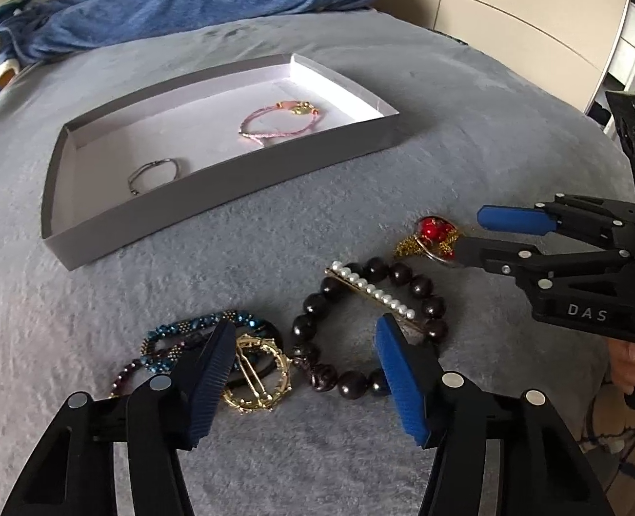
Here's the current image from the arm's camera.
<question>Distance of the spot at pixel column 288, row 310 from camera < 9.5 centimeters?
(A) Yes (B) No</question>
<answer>(B)</answer>
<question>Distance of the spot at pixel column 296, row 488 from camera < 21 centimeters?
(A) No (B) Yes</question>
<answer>(B)</answer>
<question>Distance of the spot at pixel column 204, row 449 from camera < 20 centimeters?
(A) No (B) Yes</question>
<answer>(B)</answer>
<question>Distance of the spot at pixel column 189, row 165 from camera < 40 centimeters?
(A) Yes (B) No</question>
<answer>(A)</answer>
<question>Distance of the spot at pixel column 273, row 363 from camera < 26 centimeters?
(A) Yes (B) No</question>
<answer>(A)</answer>
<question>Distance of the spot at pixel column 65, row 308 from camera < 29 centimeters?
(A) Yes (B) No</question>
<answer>(A)</answer>
